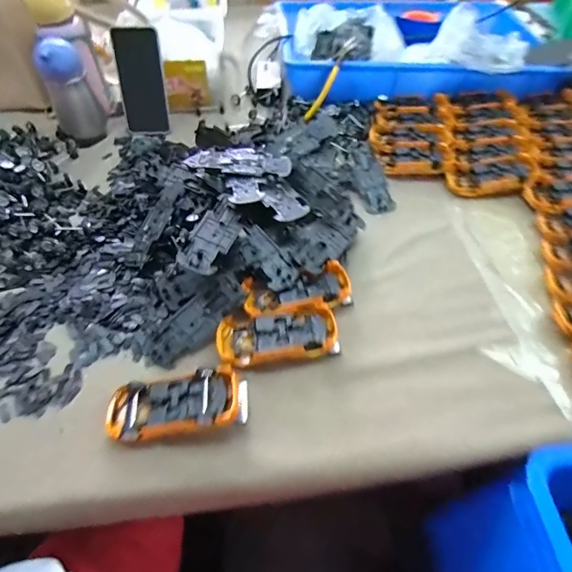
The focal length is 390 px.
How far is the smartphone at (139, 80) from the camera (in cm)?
66.5
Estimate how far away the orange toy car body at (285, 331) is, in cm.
44.1
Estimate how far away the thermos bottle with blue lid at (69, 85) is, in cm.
63.9
